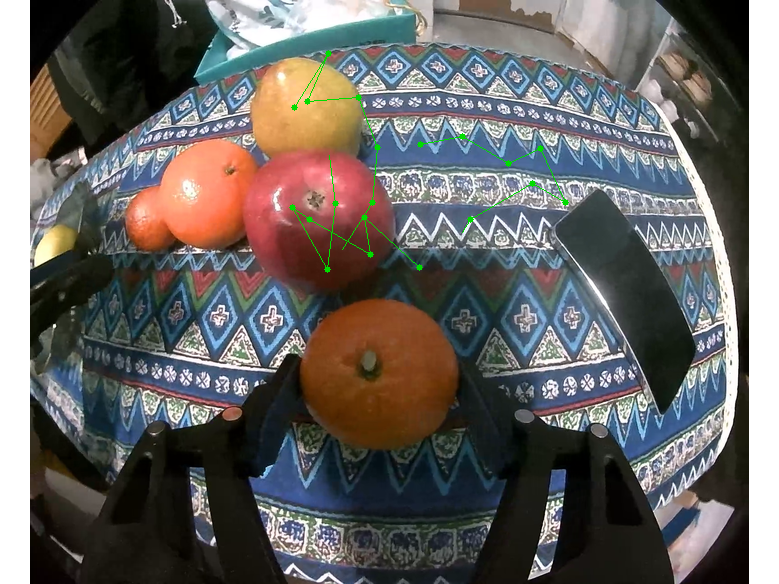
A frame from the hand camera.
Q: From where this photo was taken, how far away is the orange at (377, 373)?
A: 0.088 meters
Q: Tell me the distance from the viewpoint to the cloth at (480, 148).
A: 0.168 meters
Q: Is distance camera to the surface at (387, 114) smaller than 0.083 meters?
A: Nope
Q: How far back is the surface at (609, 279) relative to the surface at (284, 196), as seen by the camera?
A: 0.027 meters
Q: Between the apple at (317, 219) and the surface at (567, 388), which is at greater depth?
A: The surface at (567, 388)
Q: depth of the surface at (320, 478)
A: 0.115 meters
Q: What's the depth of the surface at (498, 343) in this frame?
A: 0.136 meters
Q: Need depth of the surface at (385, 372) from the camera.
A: 0.088 meters
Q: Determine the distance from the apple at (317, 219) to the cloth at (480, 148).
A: 0.137 meters
